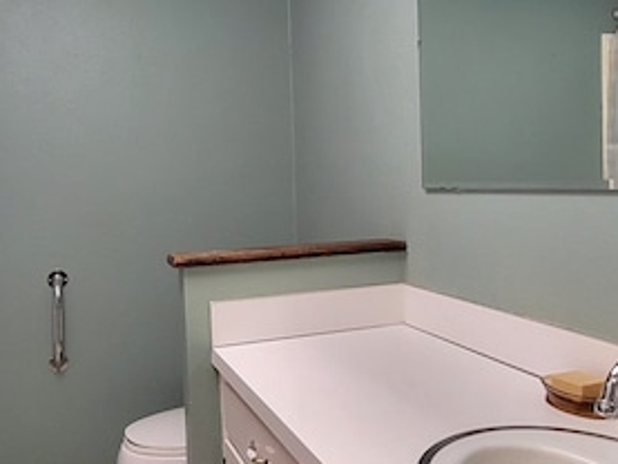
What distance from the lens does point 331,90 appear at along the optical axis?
203 centimetres

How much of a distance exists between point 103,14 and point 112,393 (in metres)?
1.38

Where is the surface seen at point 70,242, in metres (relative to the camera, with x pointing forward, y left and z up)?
(2.09, 0.86, -0.03)

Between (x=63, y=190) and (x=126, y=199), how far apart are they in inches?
8.5

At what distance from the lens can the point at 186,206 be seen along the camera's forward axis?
2232mm

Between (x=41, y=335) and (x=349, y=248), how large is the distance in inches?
47.6

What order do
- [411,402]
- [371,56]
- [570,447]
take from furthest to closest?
[371,56], [411,402], [570,447]

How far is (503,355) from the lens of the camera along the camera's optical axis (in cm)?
131

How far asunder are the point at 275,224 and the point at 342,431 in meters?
1.47

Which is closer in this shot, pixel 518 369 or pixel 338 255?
pixel 518 369

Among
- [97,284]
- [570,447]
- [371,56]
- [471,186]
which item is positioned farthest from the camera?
[97,284]

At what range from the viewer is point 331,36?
1993 millimetres

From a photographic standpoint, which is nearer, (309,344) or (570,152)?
(570,152)

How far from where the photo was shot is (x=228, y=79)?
2.26 m

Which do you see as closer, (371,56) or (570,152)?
(570,152)

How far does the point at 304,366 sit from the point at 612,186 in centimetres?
71

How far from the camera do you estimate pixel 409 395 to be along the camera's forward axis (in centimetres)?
112

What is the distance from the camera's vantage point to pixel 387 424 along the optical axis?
99 cm

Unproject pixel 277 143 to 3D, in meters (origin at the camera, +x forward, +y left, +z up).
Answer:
(2.35, 0.13, 0.36)

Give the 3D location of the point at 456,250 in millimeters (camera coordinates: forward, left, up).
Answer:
(1469, -364, -44)

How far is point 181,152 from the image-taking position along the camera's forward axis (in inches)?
87.1

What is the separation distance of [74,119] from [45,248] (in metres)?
0.47

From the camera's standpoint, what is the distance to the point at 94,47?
2069mm
